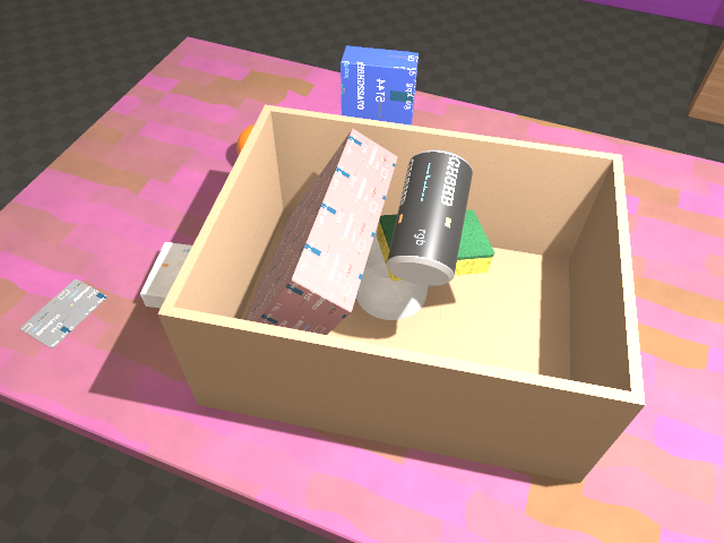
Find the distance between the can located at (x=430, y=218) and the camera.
56.5 cm
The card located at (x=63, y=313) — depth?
71.5 cm
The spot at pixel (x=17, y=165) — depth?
179.2 cm
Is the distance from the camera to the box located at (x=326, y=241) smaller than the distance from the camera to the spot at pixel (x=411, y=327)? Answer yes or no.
Yes
